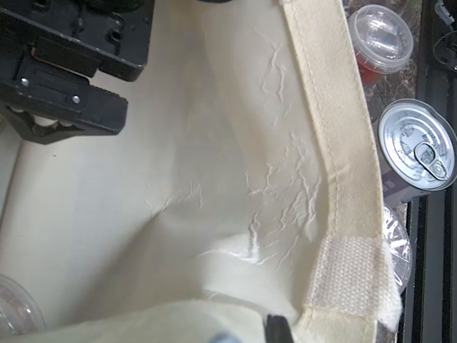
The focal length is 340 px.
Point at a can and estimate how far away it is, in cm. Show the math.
Pixel: (417, 145)
Opposite edges: (410, 99), (424, 195)
Apparent size = √((424 − 410)² + (195 − 99)²) = 97 px
Actual size ≈ 7.6 cm
Depth = focal length × actual size / apparent size = 340 × 7.6 / 97 = 26.6 cm
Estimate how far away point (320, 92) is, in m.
0.188
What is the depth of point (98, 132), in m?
0.173
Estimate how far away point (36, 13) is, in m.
0.143
